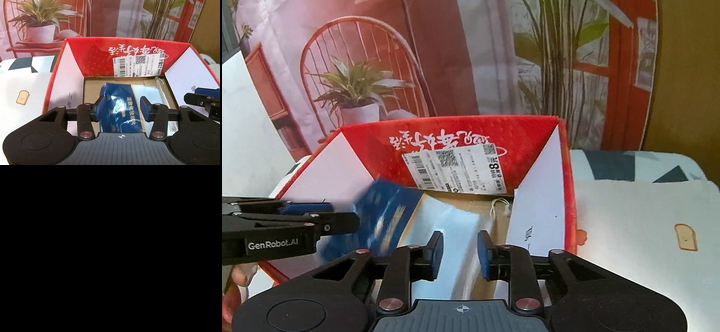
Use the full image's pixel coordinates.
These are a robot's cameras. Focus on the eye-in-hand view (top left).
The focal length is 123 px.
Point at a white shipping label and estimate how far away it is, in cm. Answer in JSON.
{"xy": [137, 65], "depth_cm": 30.6}
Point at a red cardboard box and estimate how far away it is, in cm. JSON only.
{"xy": [124, 41], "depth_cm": 25.8}
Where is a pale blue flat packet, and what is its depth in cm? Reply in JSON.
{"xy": [150, 91], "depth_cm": 30.3}
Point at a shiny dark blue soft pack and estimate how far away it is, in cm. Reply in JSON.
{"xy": [117, 95], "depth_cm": 24.7}
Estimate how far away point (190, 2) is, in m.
0.44
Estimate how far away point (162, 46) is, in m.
0.28
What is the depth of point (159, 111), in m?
0.09
